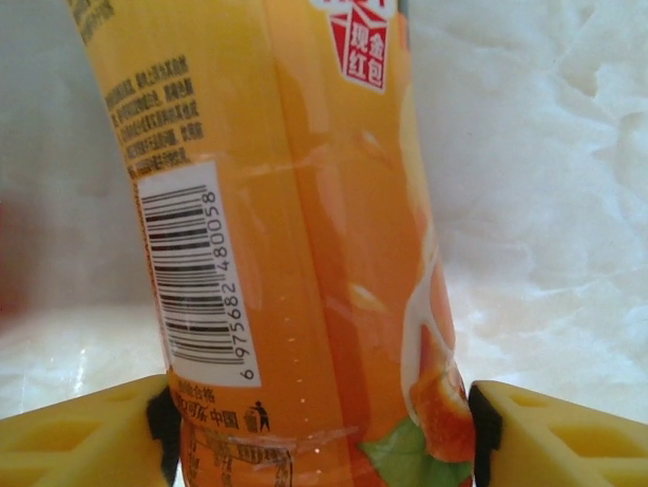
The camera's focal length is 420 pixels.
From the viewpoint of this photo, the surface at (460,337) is 5.2 inches away.
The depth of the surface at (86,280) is 4.5 inches.
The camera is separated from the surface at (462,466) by 3.0 inches.
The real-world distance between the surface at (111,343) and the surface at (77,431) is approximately 2.0 inches.
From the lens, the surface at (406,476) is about 2.7 inches away.
